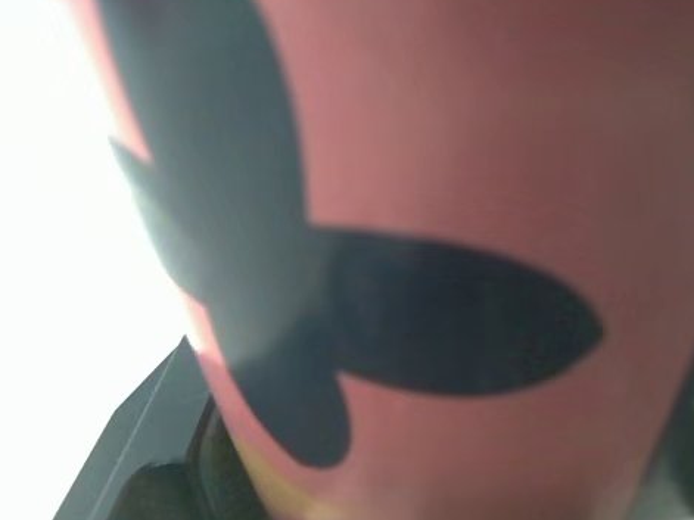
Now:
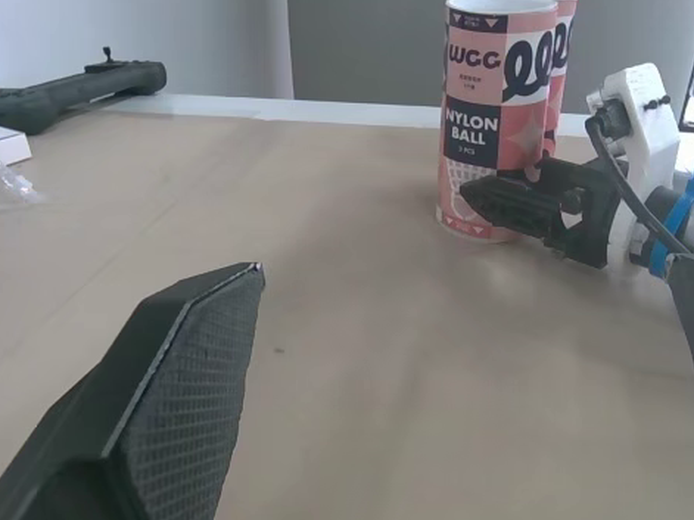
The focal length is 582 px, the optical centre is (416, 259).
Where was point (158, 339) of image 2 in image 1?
on the gripper
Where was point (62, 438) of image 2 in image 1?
on the gripper
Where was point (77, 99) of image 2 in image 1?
out of view
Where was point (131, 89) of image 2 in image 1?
out of view
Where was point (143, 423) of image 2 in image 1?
on the gripper
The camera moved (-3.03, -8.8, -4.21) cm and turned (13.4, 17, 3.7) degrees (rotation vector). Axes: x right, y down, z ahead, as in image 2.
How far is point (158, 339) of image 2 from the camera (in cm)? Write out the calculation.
Match in image 1: it moves with the camera, so can't triangulate
Depth ≈ 6.8 cm
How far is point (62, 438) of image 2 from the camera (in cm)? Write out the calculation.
Match in image 1: it moves with the camera, so can't triangulate
Depth ≈ 5.7 cm
